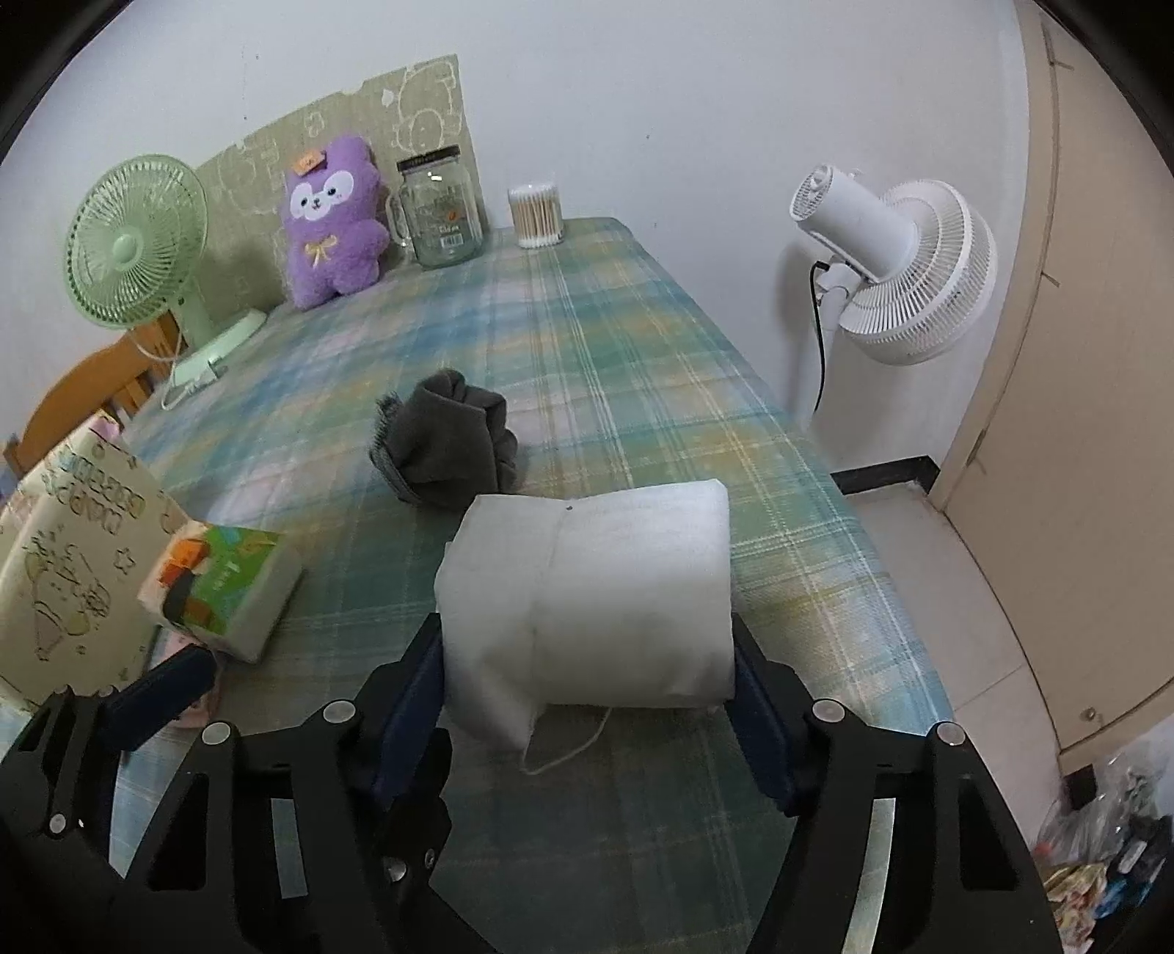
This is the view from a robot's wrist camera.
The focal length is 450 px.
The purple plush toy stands 176 mm high.
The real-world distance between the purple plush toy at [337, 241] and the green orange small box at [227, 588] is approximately 462 mm.
